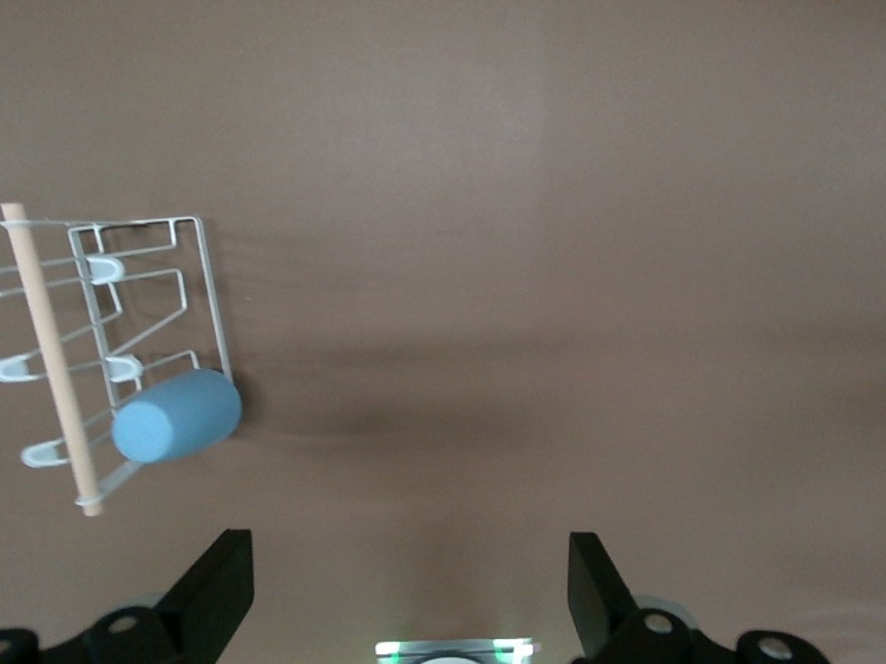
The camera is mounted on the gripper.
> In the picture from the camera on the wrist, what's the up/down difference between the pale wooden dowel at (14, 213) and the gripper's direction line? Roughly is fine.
It's 13 cm up.
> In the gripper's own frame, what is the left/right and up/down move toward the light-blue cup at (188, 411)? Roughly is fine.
It's 22 cm to the left and 3 cm down.
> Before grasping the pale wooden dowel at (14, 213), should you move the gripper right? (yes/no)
no
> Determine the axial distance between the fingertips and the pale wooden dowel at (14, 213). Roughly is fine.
Around 23 cm to go.
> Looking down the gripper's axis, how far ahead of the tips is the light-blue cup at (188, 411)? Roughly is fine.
32 cm more.
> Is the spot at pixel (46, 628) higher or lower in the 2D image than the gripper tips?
In the 2D image, the spot at pixel (46, 628) appears lower than the gripper tips.
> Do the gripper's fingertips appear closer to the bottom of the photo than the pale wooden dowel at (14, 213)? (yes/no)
Yes.
